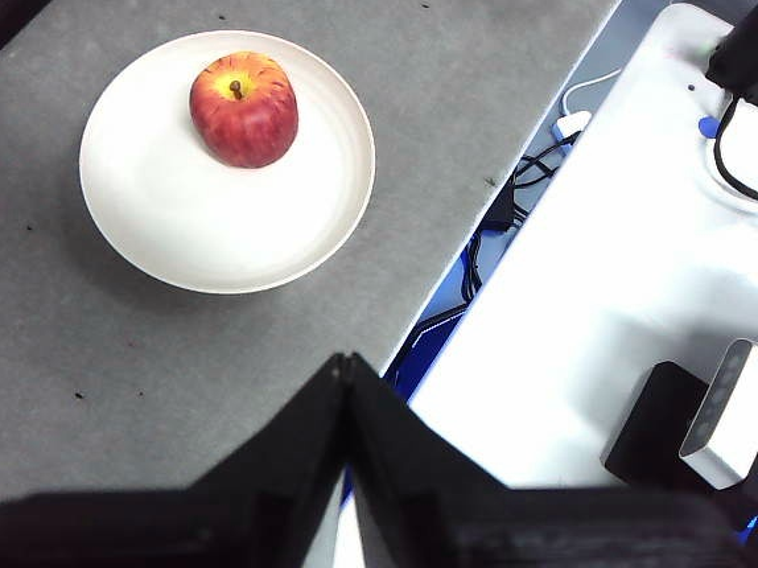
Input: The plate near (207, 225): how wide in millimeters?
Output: roughly 201 mm
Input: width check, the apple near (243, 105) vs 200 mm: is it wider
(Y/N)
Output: N
